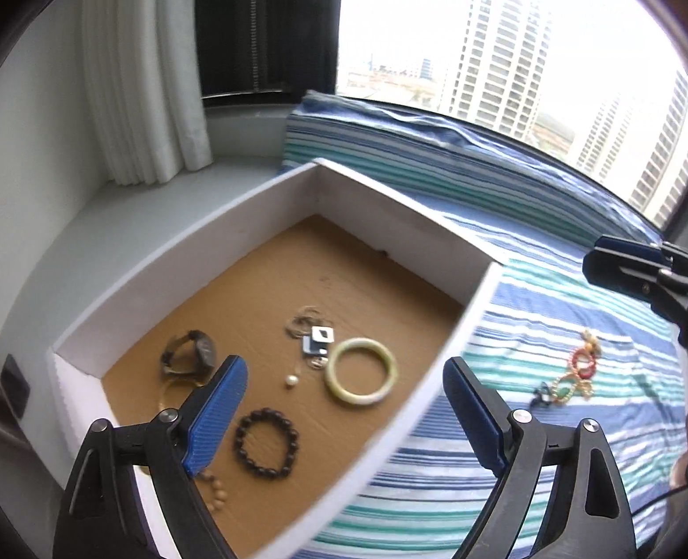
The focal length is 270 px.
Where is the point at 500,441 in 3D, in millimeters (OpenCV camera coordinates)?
(46, 47, 59)

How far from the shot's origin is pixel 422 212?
311 millimetres

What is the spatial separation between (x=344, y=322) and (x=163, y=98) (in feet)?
1.886

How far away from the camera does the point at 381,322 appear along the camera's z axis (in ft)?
1.047

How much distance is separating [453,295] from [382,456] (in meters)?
0.248

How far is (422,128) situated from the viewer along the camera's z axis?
459 mm

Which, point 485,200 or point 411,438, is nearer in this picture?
point 411,438

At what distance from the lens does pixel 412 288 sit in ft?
1.163

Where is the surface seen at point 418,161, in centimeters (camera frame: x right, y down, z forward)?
(14.4, -22.9, 48.0)

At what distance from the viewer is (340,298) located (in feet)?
1.109

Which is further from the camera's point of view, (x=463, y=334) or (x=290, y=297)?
(x=290, y=297)

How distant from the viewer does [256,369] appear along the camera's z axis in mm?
272

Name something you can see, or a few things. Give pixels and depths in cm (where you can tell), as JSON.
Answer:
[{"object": "box", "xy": [240, 214], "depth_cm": 31.8}, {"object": "gold bangle", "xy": [176, 393]}]

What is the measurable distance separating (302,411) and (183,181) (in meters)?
0.550

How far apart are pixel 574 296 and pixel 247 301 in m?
0.553

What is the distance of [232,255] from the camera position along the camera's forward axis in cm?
35.1

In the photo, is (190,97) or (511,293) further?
(190,97)

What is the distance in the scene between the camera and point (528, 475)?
4.3cm
